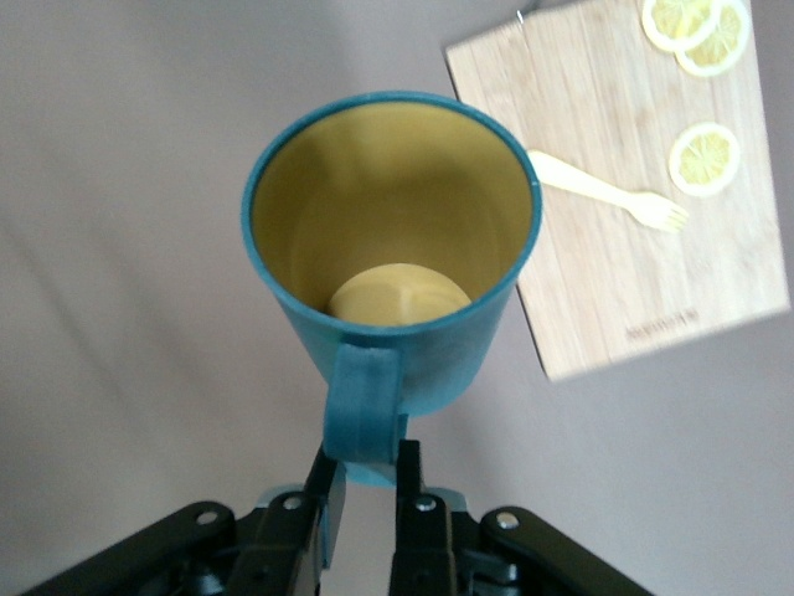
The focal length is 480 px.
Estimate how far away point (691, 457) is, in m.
0.533
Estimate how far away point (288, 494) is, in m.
0.122
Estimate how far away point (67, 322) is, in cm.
50.9
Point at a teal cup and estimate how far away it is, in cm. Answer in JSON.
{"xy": [392, 204], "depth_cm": 18.0}
